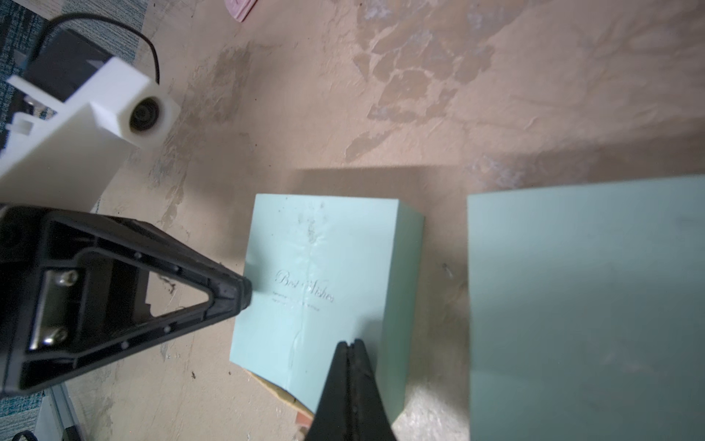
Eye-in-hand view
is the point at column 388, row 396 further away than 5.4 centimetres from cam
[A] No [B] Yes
B

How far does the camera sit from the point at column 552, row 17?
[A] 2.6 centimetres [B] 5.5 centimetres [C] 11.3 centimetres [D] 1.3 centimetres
C

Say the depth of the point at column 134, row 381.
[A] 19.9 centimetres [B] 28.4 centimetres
B

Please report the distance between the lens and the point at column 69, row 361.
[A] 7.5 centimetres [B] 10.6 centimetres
B

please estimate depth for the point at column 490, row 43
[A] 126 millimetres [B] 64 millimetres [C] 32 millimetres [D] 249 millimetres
A

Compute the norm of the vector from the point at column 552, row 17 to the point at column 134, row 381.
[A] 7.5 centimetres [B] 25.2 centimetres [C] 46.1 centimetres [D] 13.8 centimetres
C

